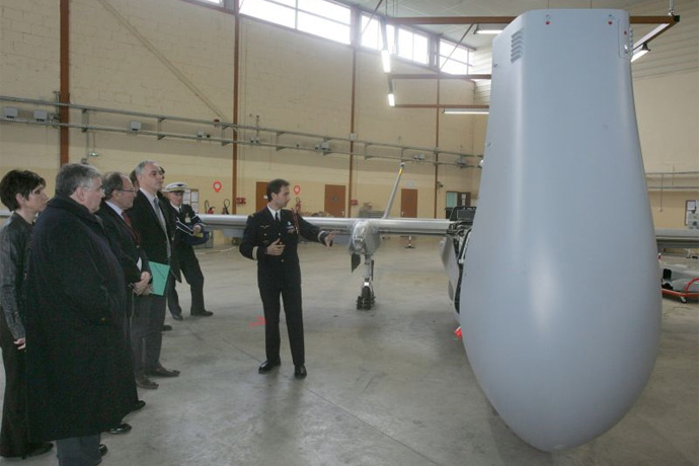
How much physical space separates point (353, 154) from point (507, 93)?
49.2 ft

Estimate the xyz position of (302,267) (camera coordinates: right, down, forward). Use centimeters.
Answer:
(-110, 82, 1062)

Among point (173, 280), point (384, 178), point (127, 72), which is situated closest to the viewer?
point (173, 280)

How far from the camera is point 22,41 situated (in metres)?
10.3

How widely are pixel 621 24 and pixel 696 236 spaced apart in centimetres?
458

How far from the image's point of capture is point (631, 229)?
68.6 inches

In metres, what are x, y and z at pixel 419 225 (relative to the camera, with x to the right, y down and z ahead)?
(0.92, -0.10, 5.91)

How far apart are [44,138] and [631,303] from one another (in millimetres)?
12489

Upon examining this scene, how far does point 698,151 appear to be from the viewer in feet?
49.0

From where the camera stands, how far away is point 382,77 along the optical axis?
17.3 metres

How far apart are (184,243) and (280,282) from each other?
2.53 m

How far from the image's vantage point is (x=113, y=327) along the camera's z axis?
203 cm

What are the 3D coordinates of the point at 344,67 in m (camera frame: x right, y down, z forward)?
(-0.16, -5.92, 16.25)

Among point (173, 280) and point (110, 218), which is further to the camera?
point (173, 280)

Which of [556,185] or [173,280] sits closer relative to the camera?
[556,185]

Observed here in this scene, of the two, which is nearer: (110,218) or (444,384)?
(110,218)

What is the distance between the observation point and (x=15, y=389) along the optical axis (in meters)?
2.53

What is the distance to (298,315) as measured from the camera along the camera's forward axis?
3988 mm

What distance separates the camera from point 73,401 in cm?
192

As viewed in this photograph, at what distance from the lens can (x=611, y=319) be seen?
5.46ft

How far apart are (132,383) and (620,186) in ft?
7.50

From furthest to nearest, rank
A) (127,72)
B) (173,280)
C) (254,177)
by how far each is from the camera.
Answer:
1. (254,177)
2. (127,72)
3. (173,280)

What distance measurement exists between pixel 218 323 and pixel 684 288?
24.8 feet
